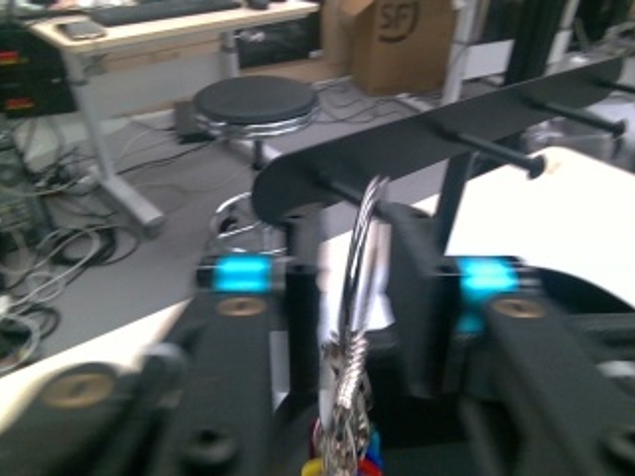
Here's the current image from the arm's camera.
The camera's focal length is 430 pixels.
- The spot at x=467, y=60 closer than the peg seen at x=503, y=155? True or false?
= False
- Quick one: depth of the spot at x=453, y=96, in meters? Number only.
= 2.064
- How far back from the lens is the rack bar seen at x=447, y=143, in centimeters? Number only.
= 17.8
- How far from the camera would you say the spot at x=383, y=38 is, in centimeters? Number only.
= 231.4
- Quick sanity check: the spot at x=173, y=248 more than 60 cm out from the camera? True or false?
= True
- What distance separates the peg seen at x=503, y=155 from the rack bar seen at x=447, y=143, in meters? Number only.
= 0.026
